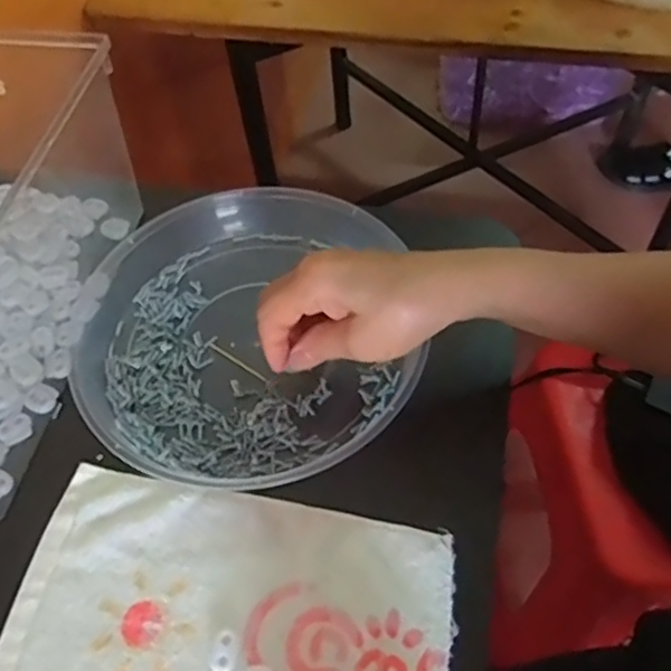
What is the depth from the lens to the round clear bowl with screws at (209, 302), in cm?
46.2
